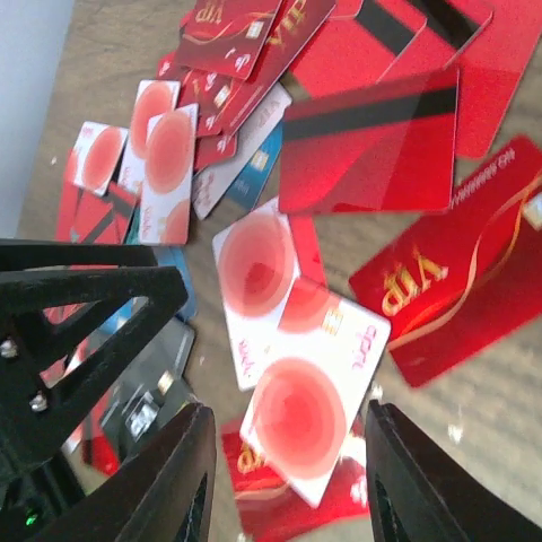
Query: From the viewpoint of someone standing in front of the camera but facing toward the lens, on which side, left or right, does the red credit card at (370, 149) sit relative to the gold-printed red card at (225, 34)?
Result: left
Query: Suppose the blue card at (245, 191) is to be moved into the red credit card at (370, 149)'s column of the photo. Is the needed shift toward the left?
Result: no
